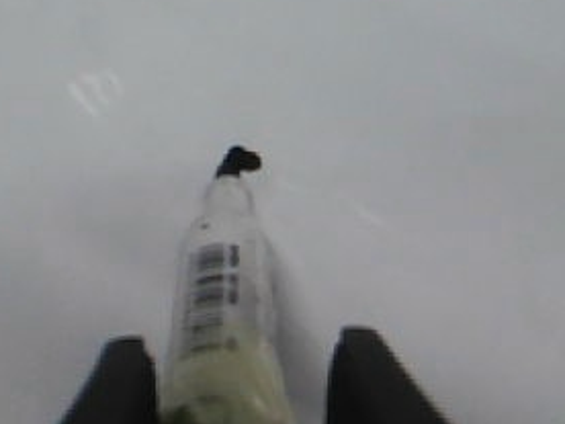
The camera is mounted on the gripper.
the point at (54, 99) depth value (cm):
18.7
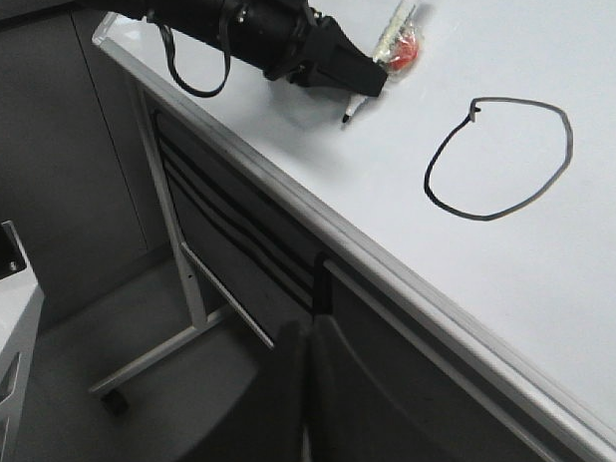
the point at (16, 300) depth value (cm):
49.4
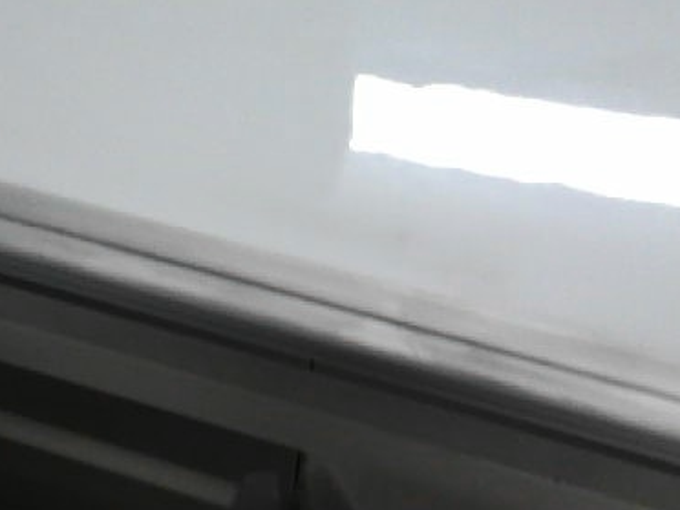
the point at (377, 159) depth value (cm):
24.4
